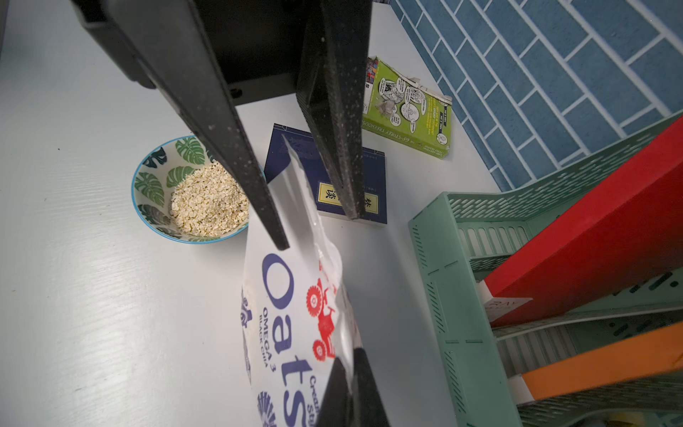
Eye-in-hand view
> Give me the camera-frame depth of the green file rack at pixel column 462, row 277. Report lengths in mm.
About 275 mm
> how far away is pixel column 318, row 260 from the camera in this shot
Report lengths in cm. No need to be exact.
About 10 cm
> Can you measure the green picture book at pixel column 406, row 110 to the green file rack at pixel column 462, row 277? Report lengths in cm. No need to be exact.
About 31 cm
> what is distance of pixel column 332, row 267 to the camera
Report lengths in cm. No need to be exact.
About 10 cm
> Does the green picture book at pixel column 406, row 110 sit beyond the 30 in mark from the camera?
No
